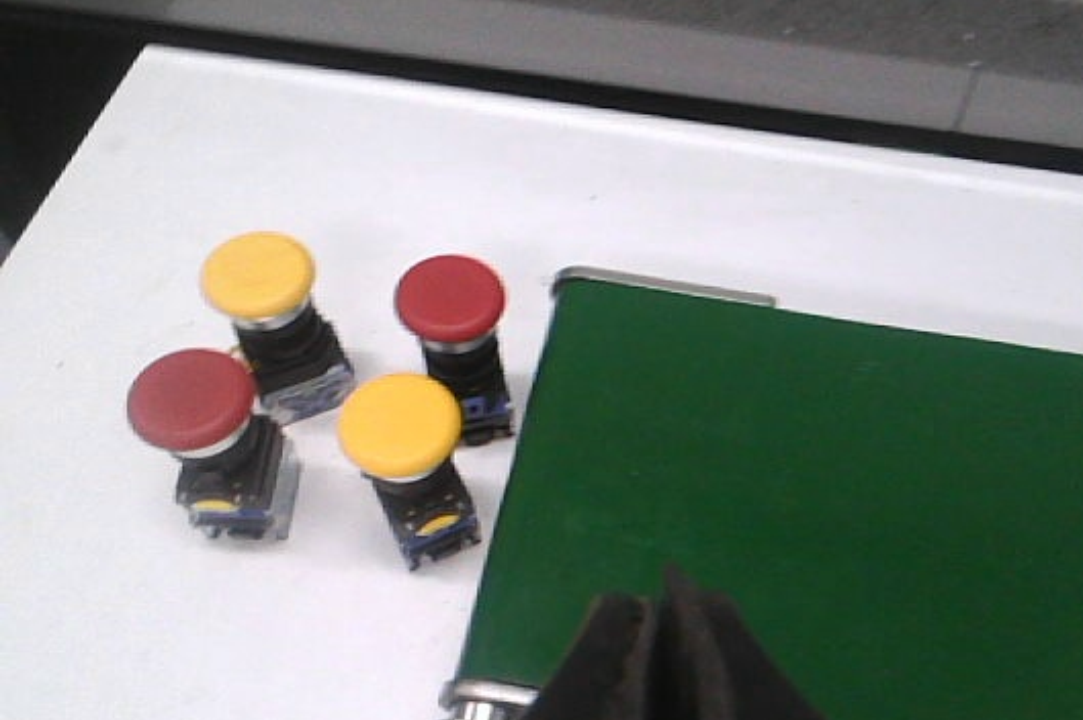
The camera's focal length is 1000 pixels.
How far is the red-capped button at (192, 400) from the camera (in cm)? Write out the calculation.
Real span ≈ 3.7 cm
Edges: (127, 400), (252, 400)
Span in pixels = 252 − 127 = 125 px
Distance = focal length × real span ÷ span in pixels = 1000 × 3.7 ÷ 125 = 29.6 cm
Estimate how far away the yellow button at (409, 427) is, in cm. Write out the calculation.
Real span ≈ 3.7 cm
Edges: (338, 427), (461, 427)
Span in pixels = 461 − 338 = 123 px
Distance = focal length × real span ÷ span in pixels = 1000 × 3.7 ÷ 123 = 30.1 cm
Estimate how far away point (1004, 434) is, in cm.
33.2
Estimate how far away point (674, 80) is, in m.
0.493
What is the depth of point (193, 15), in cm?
50.6
